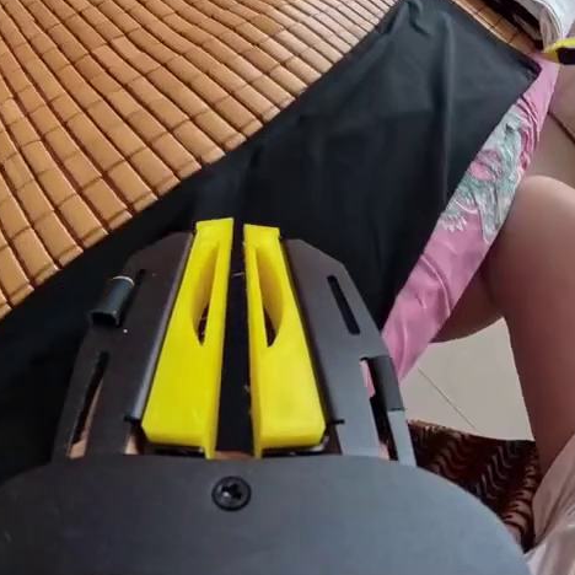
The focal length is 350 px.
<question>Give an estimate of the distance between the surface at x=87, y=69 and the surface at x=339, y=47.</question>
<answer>~326 mm</answer>
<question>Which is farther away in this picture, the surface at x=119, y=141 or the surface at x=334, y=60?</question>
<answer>The surface at x=334, y=60</answer>
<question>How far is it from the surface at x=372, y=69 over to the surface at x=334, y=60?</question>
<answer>~52 mm</answer>
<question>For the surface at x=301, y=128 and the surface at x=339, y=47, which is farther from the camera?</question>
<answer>The surface at x=339, y=47</answer>
